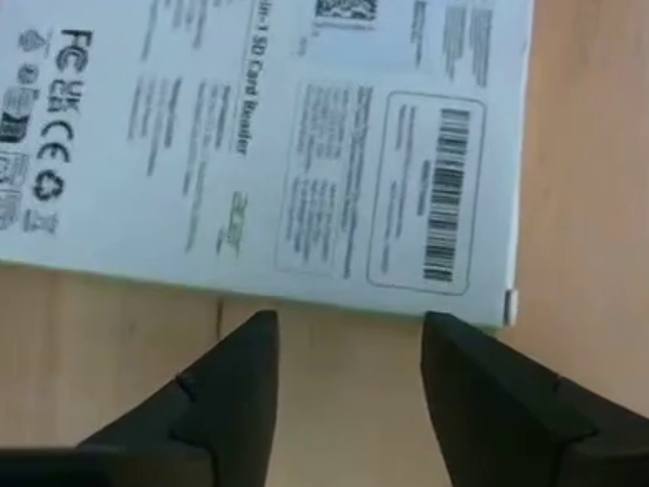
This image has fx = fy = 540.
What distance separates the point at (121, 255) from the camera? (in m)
About 0.107 metres.
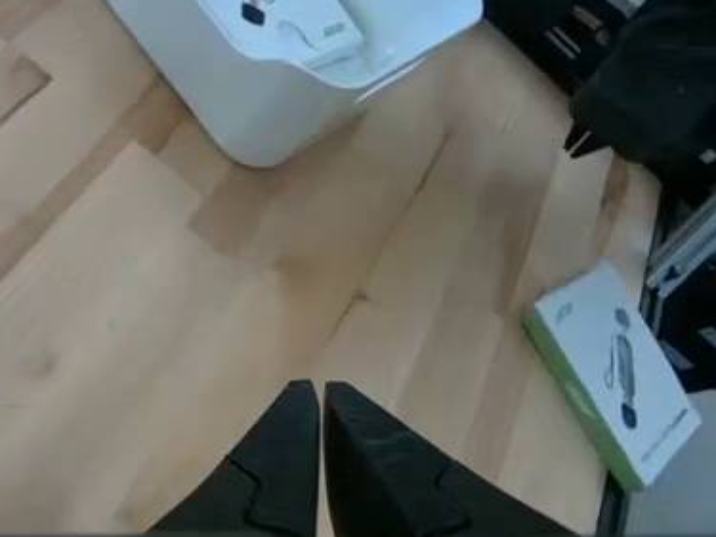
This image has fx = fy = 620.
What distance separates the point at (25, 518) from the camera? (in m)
About 0.200 metres.
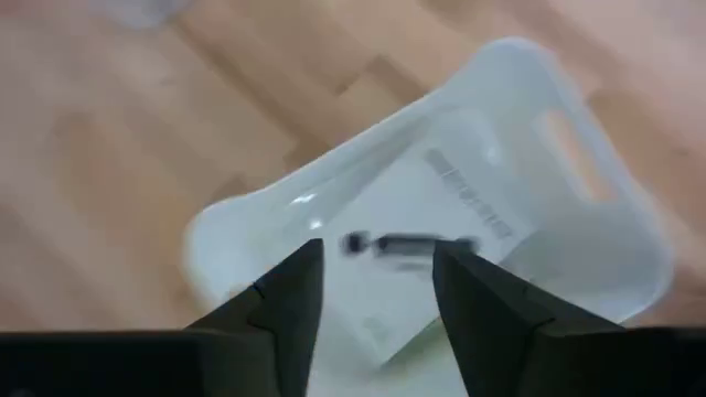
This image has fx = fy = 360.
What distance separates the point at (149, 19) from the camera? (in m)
About 0.267 metres.
